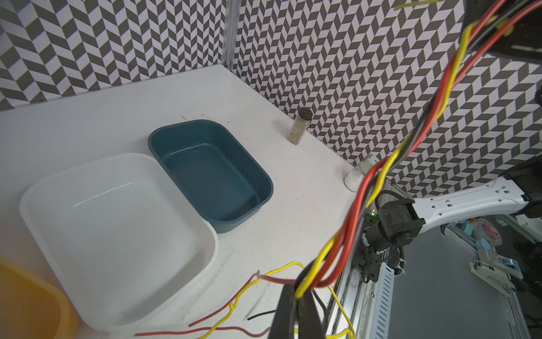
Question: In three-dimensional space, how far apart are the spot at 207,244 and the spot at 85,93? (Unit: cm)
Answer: about 48.6 centimeters

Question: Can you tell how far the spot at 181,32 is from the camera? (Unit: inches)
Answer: about 22.8 inches

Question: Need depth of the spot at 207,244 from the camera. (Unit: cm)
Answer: about 35.9 centimeters

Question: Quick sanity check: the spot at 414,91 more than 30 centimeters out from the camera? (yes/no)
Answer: yes

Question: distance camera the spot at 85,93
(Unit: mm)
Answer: about 471 millimeters

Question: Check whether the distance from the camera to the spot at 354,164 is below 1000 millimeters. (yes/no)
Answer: yes

